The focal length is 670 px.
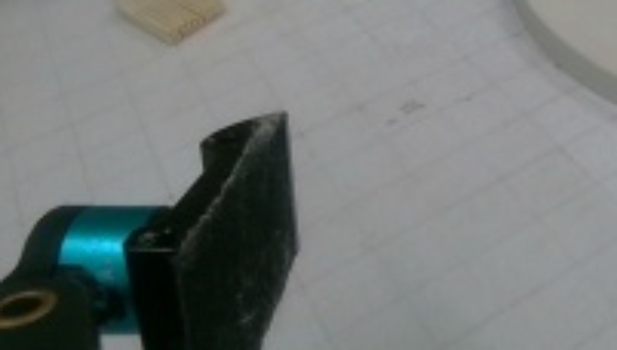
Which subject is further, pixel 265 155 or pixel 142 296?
pixel 265 155

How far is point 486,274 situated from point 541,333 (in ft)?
0.08

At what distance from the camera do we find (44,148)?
0.892 ft

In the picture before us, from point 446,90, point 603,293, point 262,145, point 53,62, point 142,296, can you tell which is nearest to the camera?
point 142,296

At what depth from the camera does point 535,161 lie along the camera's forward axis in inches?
8.36

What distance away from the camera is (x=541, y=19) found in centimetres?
24.2

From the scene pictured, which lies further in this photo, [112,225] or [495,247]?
[495,247]

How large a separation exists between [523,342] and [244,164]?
11.7cm

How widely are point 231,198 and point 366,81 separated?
0.18 meters

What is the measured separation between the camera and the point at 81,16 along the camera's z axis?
329mm

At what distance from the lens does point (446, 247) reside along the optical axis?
0.657 ft

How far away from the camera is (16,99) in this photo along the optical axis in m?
0.30

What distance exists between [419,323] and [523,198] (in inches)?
2.10

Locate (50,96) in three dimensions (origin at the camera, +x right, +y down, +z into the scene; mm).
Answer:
(-102, -33, 293)

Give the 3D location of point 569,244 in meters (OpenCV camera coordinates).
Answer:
(0.077, 0.021, 0.190)

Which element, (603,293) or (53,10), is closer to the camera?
(603,293)

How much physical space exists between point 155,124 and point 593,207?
0.16m

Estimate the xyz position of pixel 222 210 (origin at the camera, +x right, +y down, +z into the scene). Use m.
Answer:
(-0.010, 0.004, 0.083)

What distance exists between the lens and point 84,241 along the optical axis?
8.1cm

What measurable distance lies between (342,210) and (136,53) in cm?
13.2

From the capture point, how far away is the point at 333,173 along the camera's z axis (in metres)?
0.23

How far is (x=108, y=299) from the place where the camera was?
0.258ft

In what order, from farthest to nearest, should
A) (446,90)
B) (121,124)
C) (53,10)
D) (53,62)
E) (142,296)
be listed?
(53,10) → (53,62) → (121,124) → (446,90) → (142,296)
